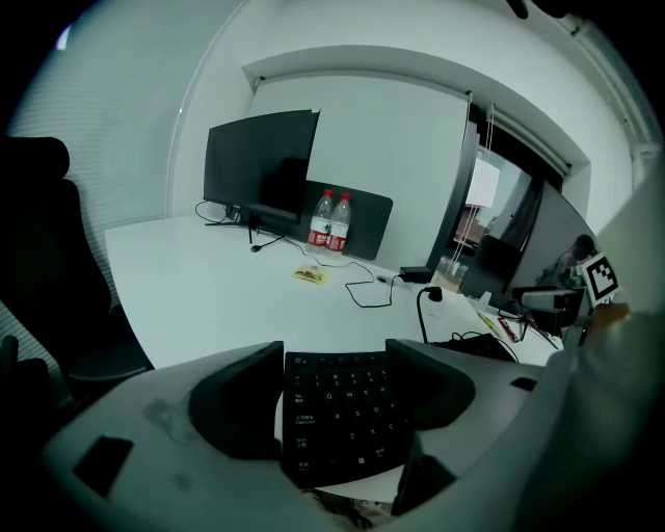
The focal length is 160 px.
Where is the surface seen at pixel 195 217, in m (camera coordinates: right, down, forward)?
(-0.738, -0.250, 0.650)

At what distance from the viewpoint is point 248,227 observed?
2.167ft

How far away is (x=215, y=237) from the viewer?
0.471m

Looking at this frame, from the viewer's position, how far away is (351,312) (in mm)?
289

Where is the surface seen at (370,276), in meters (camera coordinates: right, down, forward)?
(0.107, 0.037, 0.469)

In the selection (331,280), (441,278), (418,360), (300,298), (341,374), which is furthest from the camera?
(441,278)

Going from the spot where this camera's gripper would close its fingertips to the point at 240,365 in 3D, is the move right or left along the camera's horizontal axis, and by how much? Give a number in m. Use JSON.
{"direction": "left", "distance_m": 0.046}

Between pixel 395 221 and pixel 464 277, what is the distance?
1.248 ft

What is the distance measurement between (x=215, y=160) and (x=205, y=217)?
0.311 m

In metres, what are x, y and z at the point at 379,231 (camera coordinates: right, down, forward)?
(0.155, -0.118, 0.529)

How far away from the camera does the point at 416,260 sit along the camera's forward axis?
0.713m

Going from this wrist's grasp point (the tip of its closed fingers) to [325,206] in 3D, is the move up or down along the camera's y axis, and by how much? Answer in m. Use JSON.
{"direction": "up", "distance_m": 0.241}

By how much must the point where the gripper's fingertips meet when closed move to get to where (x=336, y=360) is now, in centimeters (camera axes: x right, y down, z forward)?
(-0.7, 5.3, 4.8)

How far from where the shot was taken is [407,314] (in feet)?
1.056

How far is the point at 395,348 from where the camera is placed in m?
0.080

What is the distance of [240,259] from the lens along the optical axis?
1.234 ft

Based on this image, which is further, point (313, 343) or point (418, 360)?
point (313, 343)

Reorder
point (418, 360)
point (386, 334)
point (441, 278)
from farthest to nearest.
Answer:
point (441, 278), point (386, 334), point (418, 360)

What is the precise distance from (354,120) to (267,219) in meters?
0.633

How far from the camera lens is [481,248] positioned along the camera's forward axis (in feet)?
1.407

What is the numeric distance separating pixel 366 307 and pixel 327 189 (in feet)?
1.231

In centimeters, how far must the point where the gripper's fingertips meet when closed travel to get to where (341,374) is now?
6.9

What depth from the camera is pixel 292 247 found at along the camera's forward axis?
547 mm

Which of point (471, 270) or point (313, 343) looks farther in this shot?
point (471, 270)

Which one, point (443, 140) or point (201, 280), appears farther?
point (443, 140)

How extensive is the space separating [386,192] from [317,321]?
648 mm

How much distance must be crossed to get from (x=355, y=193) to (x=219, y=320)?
51.1 cm
